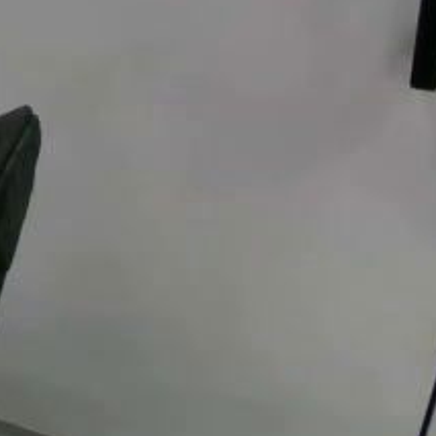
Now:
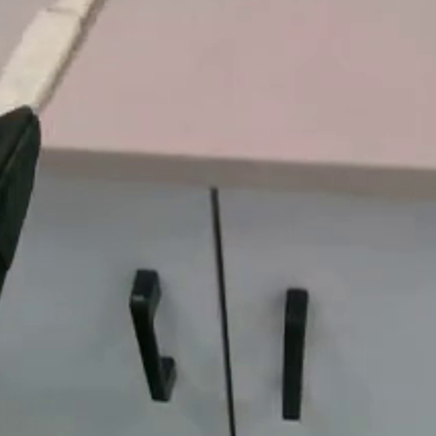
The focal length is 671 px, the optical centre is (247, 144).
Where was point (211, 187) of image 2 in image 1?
out of view
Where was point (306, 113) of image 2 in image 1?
out of view
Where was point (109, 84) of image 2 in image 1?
out of view
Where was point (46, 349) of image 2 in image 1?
out of view
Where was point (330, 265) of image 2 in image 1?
out of view
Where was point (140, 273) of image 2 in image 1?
out of view
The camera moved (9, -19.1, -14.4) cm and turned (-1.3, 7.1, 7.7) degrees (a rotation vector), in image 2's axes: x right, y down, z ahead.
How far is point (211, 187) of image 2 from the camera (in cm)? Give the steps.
Match in image 1: out of view, so can't triangulate
Estimated depth ≈ 27.1 cm
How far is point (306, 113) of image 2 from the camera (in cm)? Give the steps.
Match in image 1: out of view, so can't triangulate
Estimated depth ≈ 28.6 cm
